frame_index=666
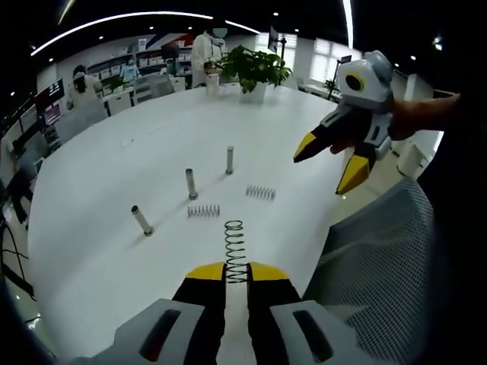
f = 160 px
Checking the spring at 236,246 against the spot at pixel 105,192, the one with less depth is the spring at 236,246.
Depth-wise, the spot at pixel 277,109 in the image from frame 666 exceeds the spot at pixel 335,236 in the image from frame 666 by 499 mm.
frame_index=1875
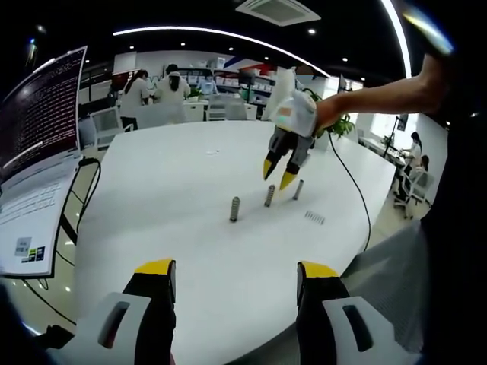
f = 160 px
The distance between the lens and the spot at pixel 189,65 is 4127 mm.
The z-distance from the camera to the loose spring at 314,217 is 369 mm.
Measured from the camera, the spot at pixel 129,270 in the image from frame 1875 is 199 mm away.
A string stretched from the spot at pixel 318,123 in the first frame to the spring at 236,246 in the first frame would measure 698 mm.
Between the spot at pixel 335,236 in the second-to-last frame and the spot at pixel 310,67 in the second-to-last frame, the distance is 5712 mm.
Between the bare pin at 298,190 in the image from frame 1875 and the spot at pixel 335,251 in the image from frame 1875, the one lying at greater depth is the bare pin at 298,190 in the image from frame 1875.
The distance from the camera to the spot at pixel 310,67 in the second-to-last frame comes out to 3699 mm.
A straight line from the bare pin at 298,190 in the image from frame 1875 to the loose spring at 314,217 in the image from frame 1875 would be 83 mm long.
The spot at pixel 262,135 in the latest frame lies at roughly 949 mm from the camera.
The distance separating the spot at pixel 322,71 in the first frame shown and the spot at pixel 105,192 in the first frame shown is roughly 5808 mm.
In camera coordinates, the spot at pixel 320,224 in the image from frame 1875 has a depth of 348 mm.
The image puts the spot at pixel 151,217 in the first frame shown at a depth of 236 mm.
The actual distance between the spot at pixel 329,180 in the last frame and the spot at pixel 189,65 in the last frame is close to 5919 mm.
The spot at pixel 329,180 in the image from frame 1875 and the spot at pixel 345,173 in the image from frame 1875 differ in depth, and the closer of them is the spot at pixel 329,180 in the image from frame 1875.
